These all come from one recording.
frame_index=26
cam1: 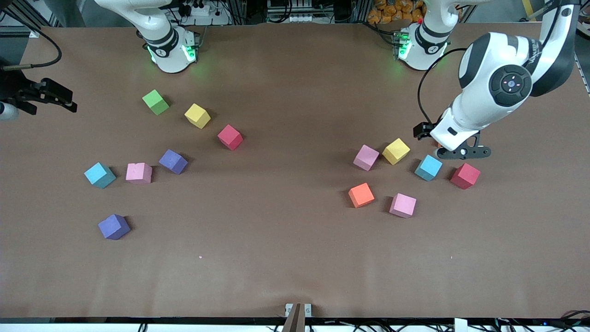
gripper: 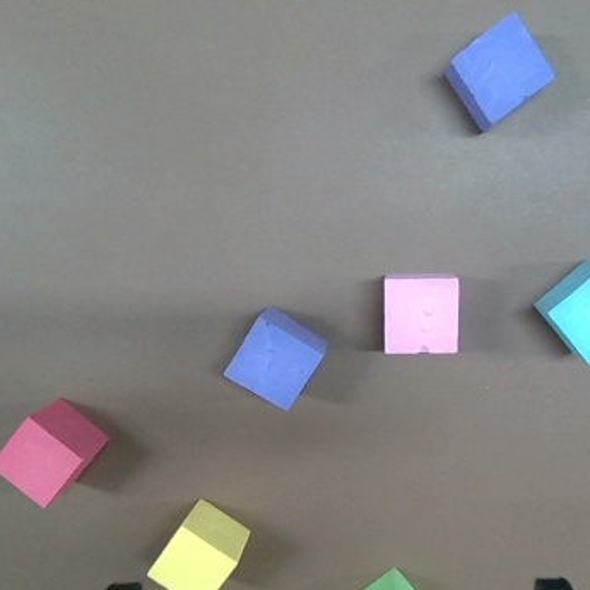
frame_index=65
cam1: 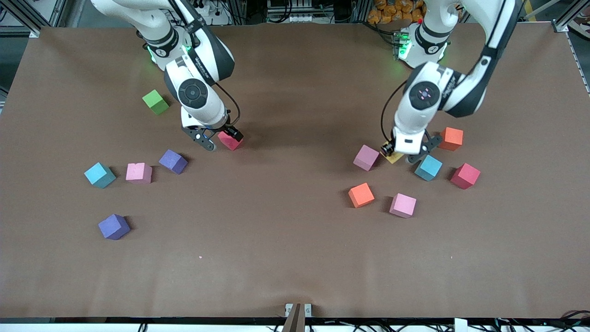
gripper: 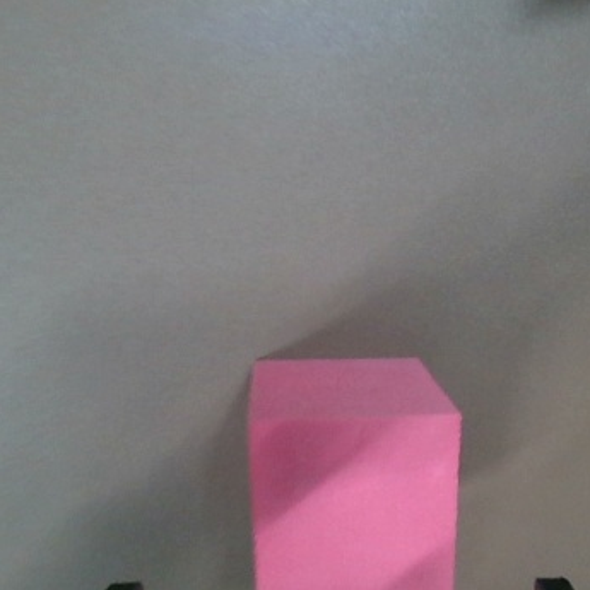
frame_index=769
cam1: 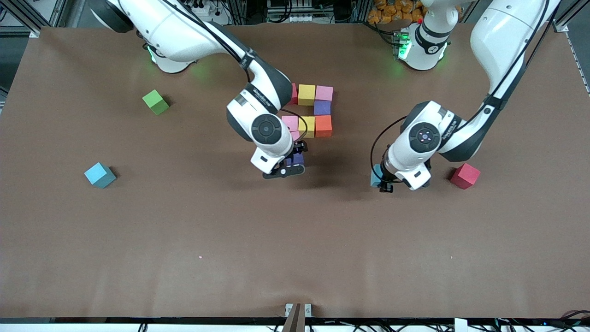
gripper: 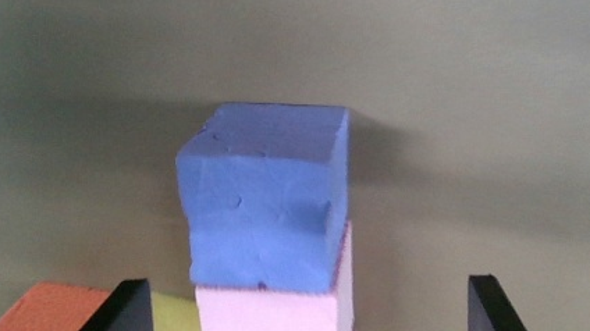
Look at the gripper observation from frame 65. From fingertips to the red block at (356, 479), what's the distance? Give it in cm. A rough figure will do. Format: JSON {"result_cm": 3}
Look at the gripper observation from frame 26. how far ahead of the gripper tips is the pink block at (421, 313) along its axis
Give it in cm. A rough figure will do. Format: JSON {"result_cm": 38}
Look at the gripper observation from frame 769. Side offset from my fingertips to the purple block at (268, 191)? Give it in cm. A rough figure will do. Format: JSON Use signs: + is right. {"right_cm": -2}
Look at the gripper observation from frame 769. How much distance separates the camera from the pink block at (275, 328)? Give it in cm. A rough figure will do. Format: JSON {"result_cm": 23}
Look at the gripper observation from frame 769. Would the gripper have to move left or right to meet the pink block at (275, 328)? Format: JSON {"result": "left"}
